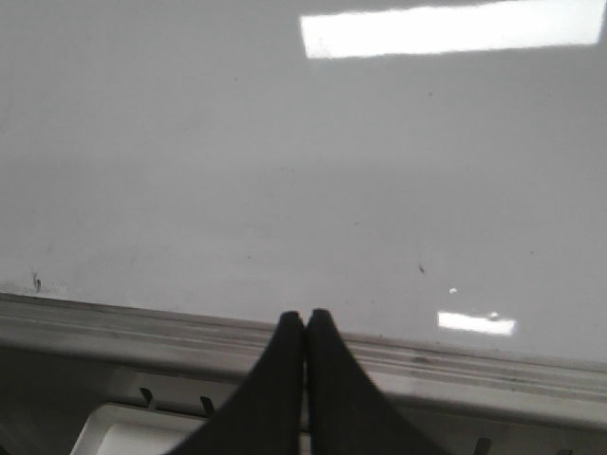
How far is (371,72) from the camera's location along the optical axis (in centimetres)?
17.3

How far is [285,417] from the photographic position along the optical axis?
2.75 inches

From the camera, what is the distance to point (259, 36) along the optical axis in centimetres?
18.0

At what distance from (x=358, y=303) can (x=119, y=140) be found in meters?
0.113

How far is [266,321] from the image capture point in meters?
0.168

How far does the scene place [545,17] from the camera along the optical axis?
0.541 feet

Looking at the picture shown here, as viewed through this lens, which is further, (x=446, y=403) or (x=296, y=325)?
(x=446, y=403)

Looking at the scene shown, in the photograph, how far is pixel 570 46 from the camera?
0.163 m

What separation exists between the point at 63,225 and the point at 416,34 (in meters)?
0.154

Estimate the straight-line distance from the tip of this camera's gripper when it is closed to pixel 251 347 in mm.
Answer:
58

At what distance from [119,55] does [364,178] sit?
0.111 meters

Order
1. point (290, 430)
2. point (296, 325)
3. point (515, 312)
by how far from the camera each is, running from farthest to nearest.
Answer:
point (515, 312) → point (296, 325) → point (290, 430)

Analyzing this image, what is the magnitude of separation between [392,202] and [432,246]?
0.021 m

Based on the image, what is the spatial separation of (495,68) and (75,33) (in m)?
0.165

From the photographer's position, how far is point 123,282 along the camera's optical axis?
17.9 centimetres

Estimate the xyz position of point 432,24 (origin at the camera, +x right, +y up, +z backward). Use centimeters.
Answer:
(4.5, 7.1, -17.1)

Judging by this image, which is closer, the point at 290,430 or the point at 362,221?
the point at 290,430

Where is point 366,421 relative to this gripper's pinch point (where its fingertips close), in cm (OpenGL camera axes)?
(0.8, 0.2, 4.9)

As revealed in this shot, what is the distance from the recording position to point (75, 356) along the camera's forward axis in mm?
196

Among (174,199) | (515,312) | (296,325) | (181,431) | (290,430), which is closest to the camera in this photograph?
(290,430)

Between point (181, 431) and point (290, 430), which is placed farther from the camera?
point (181, 431)

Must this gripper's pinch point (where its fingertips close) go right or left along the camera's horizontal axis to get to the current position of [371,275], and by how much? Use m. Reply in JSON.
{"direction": "right", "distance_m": 0.022}

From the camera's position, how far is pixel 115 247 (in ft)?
0.594

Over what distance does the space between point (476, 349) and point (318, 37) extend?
0.412 ft

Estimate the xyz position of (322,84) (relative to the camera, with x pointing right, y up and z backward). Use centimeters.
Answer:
(0.6, 5.0, -17.5)

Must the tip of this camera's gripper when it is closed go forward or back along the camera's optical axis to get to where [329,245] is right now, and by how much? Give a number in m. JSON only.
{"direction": "forward", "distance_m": 0.053}

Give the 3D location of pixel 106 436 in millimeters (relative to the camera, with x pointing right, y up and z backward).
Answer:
(-129, -141, -301)
